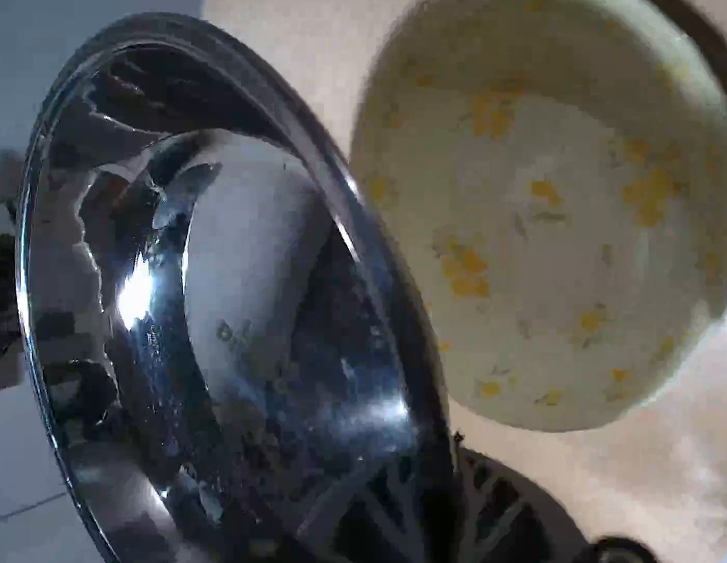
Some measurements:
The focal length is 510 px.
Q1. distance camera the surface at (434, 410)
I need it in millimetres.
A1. Maybe 89 mm.

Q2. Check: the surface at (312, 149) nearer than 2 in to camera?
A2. no

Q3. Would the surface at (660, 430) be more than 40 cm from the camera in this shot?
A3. no

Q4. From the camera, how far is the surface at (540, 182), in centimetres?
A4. I'd estimate 21.0 cm.

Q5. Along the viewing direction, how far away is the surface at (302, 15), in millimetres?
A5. 316 mm or so.

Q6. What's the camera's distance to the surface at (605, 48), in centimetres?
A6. The depth is 16.4 cm.

